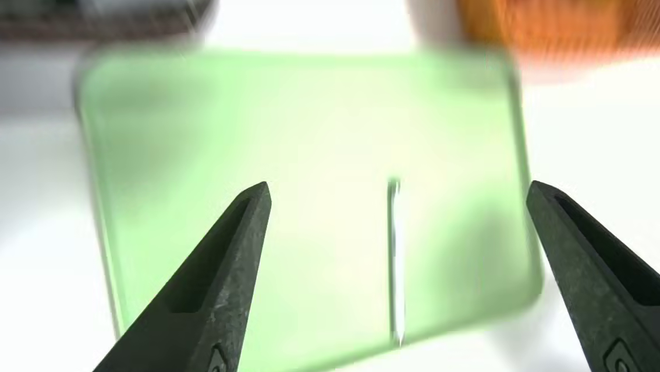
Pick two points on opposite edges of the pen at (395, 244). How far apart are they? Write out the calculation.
Physical size ≈ 15.1 cm
Edges: (394, 178), (397, 345)
Apparent size = √((397 − 394)² + (345 − 178)²) = 167 px
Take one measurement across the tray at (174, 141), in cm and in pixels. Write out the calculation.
Physical size ≈ 38.9 cm
Edges: (99, 233), (528, 174)
Apparent size = √((528 − 99)² + (233 − 174)²) = 433 px
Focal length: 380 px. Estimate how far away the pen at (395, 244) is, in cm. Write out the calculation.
Distance = focal length × physical size ÷ apparent size = 380 × 15.1 ÷ 167 = 34.4 cm
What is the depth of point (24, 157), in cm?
24.9
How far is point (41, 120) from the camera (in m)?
0.252
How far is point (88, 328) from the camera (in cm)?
25.8
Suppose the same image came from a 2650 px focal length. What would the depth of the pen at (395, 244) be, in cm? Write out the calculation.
Distance = focal length × physical size ÷ apparent size = 2650 × 15.1 ÷ 167 = 239.6 cm
